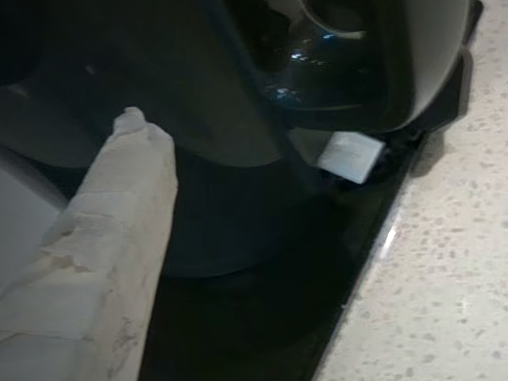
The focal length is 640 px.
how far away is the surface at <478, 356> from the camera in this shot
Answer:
The camera is 0.216 m from the surface at <478, 356>.
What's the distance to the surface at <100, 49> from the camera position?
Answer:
That's 0.148 m.
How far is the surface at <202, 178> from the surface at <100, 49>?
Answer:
Looks like 0.058 m.
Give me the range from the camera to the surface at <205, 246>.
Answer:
Somewhere near 0.231 m.
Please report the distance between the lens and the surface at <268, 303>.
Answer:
I'd say 0.240 m.
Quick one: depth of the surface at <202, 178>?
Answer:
Approximately 0.195 m.
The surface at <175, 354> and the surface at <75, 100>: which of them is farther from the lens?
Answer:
The surface at <175, 354> is further away.
